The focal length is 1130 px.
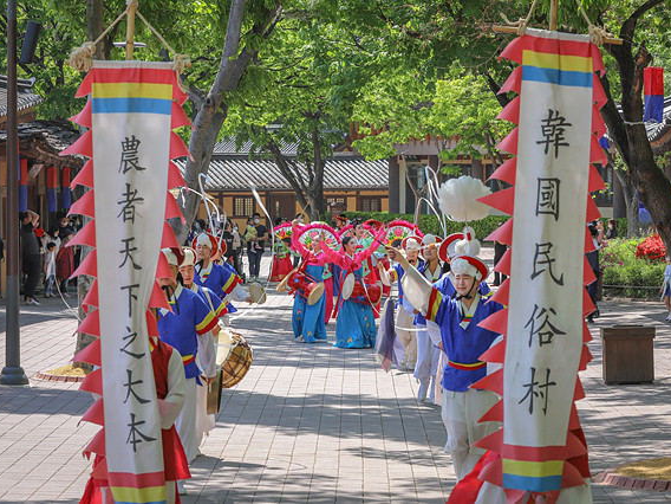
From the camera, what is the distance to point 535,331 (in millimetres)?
6310

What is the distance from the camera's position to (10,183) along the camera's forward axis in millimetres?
13791

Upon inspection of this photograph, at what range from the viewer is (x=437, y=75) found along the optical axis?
17.4 metres

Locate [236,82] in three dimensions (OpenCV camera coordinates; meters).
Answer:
(-1.23, -2.11, 14.05)

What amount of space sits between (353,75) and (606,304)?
27.4ft

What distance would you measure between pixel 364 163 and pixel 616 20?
38.3 meters

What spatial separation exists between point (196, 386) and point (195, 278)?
2.01 m

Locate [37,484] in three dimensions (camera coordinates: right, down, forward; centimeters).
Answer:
(-225, 175, 855)

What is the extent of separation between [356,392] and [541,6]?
5365mm

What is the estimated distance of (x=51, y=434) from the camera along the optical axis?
1056 cm

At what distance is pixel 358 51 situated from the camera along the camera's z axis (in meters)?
21.9

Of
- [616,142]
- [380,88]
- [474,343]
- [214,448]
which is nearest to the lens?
[474,343]

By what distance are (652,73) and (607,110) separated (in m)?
6.72

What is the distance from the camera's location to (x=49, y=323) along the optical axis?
2075cm

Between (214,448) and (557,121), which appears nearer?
(557,121)

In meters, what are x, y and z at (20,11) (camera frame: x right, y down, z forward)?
(-8.80, -6.72, 31.63)

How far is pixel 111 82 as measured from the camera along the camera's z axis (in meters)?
6.46

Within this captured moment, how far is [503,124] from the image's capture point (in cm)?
3475

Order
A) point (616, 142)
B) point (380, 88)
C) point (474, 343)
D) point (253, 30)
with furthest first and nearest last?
1. point (380, 88)
2. point (253, 30)
3. point (616, 142)
4. point (474, 343)

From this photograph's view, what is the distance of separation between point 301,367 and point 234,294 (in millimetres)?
4247

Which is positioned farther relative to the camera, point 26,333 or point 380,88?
point 380,88

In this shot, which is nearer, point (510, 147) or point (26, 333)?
point (510, 147)

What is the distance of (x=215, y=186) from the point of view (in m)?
54.6
